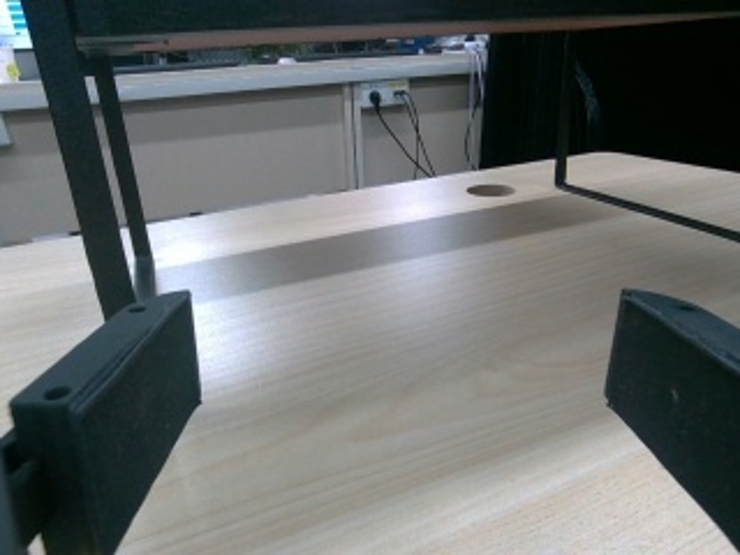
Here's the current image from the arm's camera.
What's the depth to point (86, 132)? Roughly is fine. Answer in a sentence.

Relative to the camera, point (86, 132) sits at a depth of 14 cm.

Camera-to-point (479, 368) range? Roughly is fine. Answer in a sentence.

The z-distance from the camera to point (479, 368) is 20 cm.

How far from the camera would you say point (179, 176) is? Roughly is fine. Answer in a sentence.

Seen from the camera, point (179, 176) lies at a depth of 133 cm.

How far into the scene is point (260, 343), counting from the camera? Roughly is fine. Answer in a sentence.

The range from the camera to point (260, 343) is 23 cm.

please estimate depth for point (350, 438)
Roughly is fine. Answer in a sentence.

Point (350, 438) has a depth from the camera of 17 cm.

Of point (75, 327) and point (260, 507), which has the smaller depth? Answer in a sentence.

Comparing point (75, 327) with point (260, 507), the nearer to the camera is point (260, 507).

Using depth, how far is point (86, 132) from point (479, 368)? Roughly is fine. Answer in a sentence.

From point (86, 132) to point (479, 368) it is 16 cm.

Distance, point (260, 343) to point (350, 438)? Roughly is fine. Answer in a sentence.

The distance of point (260, 343) from point (350, 438) is about 8 cm.

